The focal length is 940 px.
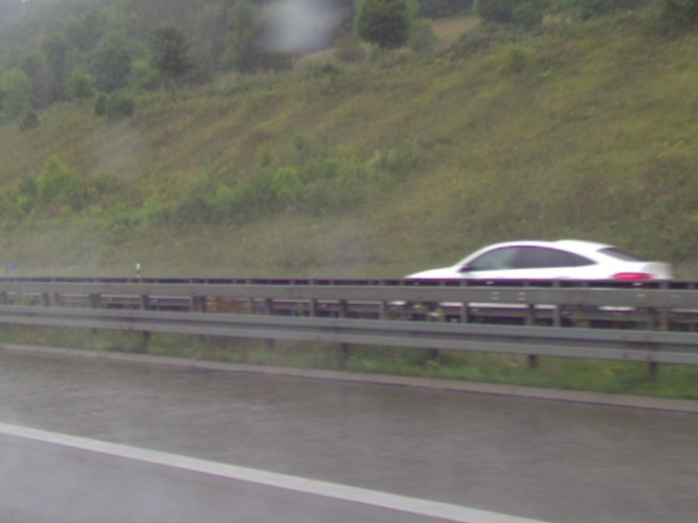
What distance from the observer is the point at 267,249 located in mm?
44644

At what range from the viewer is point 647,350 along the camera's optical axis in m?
9.96

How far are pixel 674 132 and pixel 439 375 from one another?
3420cm

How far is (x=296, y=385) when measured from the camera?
12776 mm

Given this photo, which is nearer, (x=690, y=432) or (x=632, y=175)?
(x=690, y=432)

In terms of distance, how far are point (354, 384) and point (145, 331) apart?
13.1 feet

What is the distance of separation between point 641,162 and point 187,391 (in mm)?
30778

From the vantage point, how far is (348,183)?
153 ft

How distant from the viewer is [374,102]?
6403cm

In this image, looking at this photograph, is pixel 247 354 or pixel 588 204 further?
pixel 588 204

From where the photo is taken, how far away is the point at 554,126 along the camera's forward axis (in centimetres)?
4827

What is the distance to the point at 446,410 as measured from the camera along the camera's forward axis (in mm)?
11329

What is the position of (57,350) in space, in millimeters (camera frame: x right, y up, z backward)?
(-5031, -1494, -15806)

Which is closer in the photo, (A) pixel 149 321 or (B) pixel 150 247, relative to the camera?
(A) pixel 149 321

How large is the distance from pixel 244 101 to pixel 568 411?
68.0 metres

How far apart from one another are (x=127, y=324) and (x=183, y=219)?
36.8 meters

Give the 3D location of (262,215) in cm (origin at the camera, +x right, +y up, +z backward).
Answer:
(-467, 236, -4958)

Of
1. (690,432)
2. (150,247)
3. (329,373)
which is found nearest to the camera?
(690,432)

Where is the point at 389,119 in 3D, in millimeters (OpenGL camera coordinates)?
(2395, 8708, -59709)

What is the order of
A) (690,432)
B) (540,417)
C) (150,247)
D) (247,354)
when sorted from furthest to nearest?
(150,247)
(247,354)
(540,417)
(690,432)

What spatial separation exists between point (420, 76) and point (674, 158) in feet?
90.8

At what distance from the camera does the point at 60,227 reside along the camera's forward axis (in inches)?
2311

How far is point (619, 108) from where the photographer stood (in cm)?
4729
